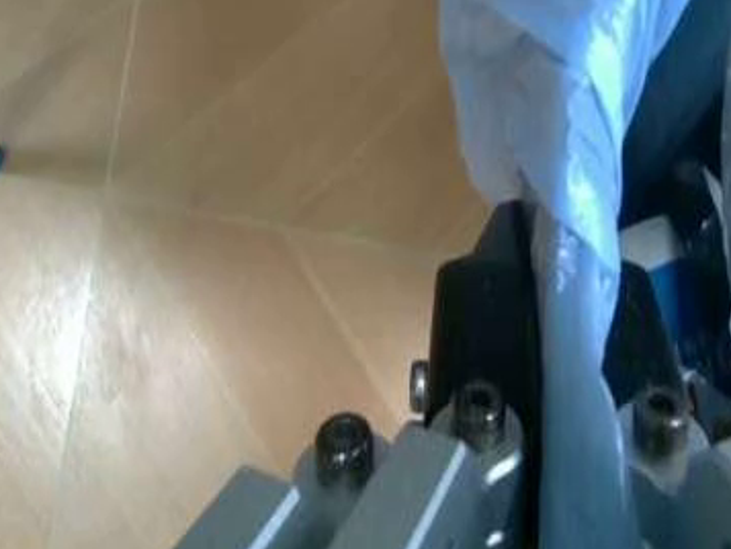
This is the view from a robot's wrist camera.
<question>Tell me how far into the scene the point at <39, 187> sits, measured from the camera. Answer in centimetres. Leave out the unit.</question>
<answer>83.9</answer>
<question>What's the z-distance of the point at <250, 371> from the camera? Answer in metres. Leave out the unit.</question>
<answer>0.842</answer>
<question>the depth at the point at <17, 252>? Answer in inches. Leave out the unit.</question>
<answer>32.5</answer>
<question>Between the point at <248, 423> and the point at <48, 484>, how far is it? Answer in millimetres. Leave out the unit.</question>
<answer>209</answer>
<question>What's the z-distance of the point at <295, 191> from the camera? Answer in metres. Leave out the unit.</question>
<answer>0.884</answer>
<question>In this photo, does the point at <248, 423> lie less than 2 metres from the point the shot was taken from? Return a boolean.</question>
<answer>true</answer>
